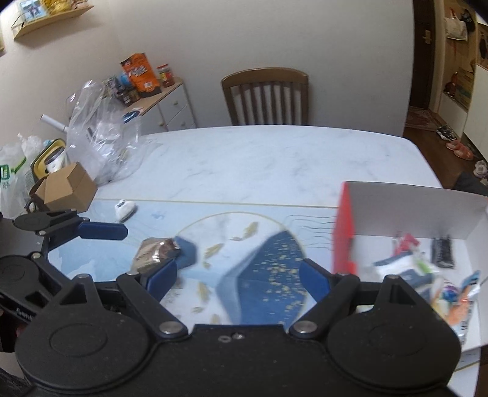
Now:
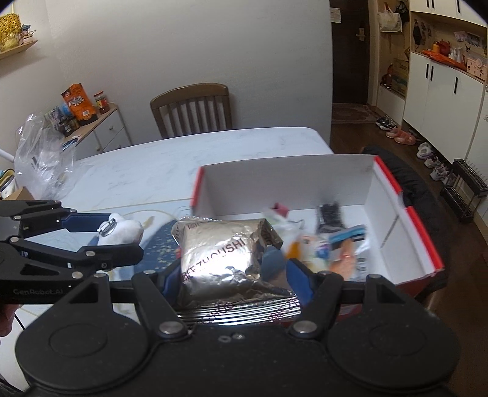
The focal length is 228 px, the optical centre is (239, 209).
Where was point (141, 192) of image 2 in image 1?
[235, 187]
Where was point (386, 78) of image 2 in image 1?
[449, 86]
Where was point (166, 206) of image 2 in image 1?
[272, 212]
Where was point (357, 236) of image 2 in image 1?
[473, 281]
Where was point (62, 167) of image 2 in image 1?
[123, 141]
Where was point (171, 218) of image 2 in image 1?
[281, 228]
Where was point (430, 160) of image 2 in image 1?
[485, 179]
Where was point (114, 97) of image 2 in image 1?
[179, 71]
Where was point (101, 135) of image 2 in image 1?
[165, 109]
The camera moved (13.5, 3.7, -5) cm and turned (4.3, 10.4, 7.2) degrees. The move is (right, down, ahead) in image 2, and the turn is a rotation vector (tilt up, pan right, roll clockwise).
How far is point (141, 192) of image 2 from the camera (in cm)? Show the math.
Match in image 1: (235, 187)
Lens distortion: too large to triangulate
Depth ~ 49.5 cm
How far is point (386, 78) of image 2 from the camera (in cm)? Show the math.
Match in image 1: (449, 86)
Lens distortion: too large to triangulate
Depth ~ 195.4 cm
